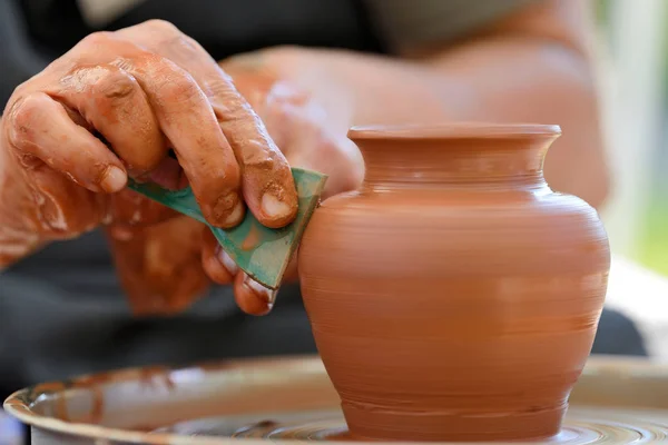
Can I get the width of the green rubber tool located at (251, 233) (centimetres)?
5.1 centimetres

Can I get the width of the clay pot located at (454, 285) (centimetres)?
13.4 centimetres

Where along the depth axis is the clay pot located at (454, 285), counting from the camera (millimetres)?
680 millimetres

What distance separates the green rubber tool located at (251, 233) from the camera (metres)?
0.737 metres

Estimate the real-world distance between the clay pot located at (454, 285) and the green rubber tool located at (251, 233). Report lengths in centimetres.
10.6 centimetres

